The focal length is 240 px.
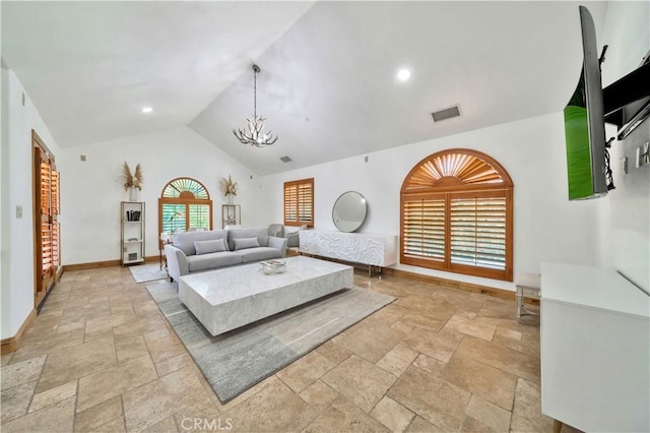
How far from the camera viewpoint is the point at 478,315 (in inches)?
111

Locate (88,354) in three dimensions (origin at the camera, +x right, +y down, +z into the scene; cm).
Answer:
(-200, 117, 203)

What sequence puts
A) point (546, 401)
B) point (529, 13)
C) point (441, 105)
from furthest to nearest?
point (441, 105)
point (529, 13)
point (546, 401)

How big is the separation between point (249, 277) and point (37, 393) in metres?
1.76

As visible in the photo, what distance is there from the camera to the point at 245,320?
93.4 inches

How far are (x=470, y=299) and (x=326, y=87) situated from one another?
3.72 m

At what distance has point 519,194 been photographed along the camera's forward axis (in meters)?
3.25

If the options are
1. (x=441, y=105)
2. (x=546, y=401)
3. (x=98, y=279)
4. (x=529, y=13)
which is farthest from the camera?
(x=98, y=279)

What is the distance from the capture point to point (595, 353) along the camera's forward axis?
1152 millimetres

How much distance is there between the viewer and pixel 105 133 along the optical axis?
4762 mm

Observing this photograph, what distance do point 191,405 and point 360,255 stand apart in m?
3.44

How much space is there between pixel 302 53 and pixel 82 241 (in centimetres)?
581

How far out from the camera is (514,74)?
2.72m

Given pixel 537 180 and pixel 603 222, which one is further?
pixel 537 180

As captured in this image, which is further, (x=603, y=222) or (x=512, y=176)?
(x=512, y=176)

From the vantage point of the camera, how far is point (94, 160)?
17.0 feet

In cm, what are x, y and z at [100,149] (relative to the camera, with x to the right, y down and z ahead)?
(-493, -146, 525)

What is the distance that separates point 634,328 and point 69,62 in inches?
180

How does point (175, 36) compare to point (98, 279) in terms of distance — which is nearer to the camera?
point (175, 36)

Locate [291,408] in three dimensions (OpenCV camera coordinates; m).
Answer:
(-0.20, 1.18, 1.48)

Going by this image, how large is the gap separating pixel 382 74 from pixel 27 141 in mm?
4185

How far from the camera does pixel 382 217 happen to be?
4.76 meters

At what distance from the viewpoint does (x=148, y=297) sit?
3355mm
